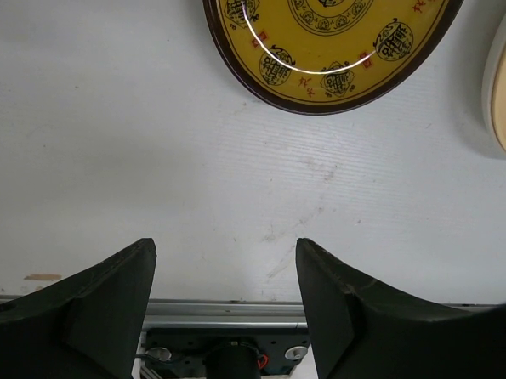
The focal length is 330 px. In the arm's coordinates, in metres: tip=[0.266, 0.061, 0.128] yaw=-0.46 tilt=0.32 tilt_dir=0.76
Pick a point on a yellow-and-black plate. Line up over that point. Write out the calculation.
Yellow-and-black plate: pixel (312, 57)
Spot straight below the gripper: (210, 144)
Gap right in the picture ≈ 0.066 m
Gap up in the picture ≈ 0.060 m
Picture right, in the arm's axes = (cos(yaw), sin(yaw)) = (cos(-0.46), sin(-0.46)) = (0.896, -0.444)
Picture up, in the arm's axes = (-sin(yaw), cos(yaw)) = (0.444, 0.896)
Move = gap right * picture right + gap up * picture up = 0.066 * (0.896, -0.444) + 0.060 * (0.444, 0.896) = (0.086, 0.024) m
Goal = tip + move = (0.266, 0.061) + (0.086, 0.024) = (0.352, 0.085) m
Length of the move = sqrt(0.086^2 + 0.024^2) = 0.089 m
Lined up before the move (within 0.02 m)? 0.089 >= 0.02, so no
